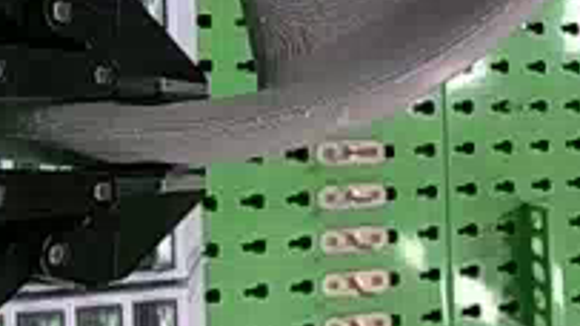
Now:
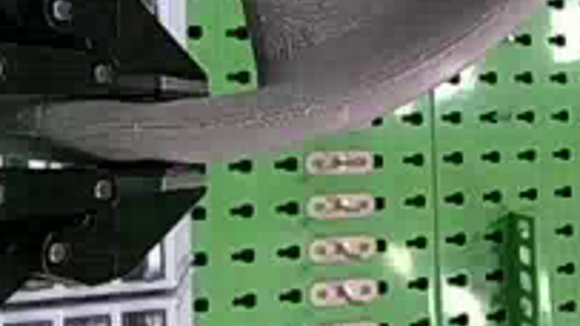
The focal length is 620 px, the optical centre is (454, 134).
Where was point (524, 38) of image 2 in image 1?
[536, 27]
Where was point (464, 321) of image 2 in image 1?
[476, 312]
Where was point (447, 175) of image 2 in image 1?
[458, 166]
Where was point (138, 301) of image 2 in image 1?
[149, 292]
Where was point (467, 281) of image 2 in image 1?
[479, 272]
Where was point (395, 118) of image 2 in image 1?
[406, 109]
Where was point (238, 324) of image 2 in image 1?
[249, 315]
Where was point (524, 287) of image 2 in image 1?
[537, 278]
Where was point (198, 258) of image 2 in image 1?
[209, 249]
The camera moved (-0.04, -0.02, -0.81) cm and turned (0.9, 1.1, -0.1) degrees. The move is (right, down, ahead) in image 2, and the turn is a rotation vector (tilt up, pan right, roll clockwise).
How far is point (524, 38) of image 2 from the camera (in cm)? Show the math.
In image 1: (536, 27)
Lens distortion: small
Corrected for the turn = (536, 27) rotated by (-0.9, -1.1, 0.1) degrees = (524, 37)
Disparity in y = 37 - 38 = -1 px, too small to triangulate
Estimated depth ≈ 79.4 cm
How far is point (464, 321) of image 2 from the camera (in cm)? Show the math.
In image 1: (476, 312)
Lens distortion: small
Corrected for the turn = (476, 312) rotated by (-0.9, -1.1, 0.1) degrees = (464, 323)
Disparity in y = 323 - 321 = 2 px, too small to triangulate
Estimated depth ≈ 75.8 cm
